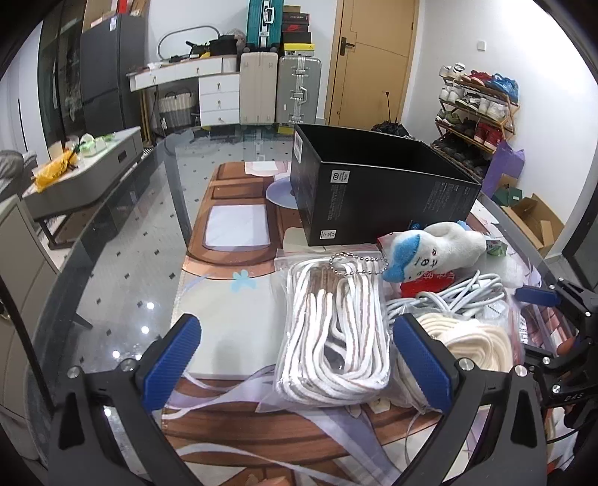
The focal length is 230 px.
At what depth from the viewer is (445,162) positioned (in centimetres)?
21.5

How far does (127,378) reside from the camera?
0.164ft

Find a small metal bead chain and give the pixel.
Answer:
(359, 262)

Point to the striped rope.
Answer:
(336, 337)

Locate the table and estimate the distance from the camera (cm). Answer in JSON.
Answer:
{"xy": [123, 262], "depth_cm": 18.0}

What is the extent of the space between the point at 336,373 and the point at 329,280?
0.188ft

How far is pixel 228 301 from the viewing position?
14.6 centimetres

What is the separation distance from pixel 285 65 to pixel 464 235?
1.922m

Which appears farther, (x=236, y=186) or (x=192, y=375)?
(x=236, y=186)

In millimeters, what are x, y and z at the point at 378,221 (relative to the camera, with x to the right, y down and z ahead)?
(67, -23, 182)

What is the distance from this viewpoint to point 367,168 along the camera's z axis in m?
0.146

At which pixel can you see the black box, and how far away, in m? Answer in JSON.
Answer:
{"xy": [374, 202], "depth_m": 0.167}

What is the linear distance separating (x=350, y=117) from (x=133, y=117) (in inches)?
88.75

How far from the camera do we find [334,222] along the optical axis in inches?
6.89

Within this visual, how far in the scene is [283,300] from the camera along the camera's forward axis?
0.151m

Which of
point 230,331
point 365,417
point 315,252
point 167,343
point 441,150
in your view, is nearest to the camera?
point 167,343

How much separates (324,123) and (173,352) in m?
2.614

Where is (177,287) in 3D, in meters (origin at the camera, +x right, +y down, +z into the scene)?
(-0.090, 0.029, 0.154)

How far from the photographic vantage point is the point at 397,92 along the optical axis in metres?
2.000

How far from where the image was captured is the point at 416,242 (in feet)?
0.385

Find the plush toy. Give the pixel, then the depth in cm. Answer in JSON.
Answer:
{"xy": [437, 249], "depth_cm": 12.4}

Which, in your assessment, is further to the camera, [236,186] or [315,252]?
[236,186]
